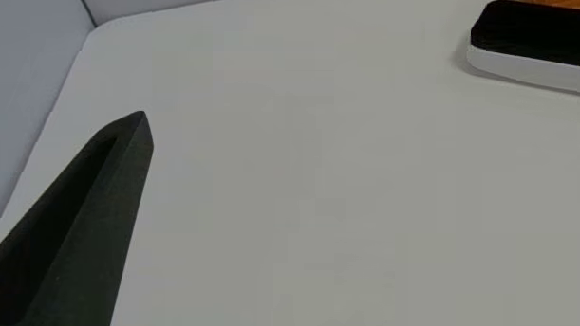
Operator: Could you check if the spot at (334, 83) is closer to the camera than 8 in?
a) No
b) Yes
Robot: a
Operator: What's the camera's distance to the spot at (311, 230)?
a) 24.4 in
b) 41.1 in
c) 69.5 in
d) 14.4 in
Robot: d
Operator: Quick one: depth of the spot at (445, 43)?
a) 18.6 in
b) 26.9 in
Robot: a
Operator: Straight-line distance, the spot at (334, 83) to the spot at (443, 252)?
a) 19.0 in
b) 31.0 in
c) 7.1 in
d) 11.7 in
Robot: c
Operator: please estimate depth for the spot at (443, 252)
a) 2.9 in
b) 4.8 in
c) 13.1 in
d) 7.9 in
Robot: c
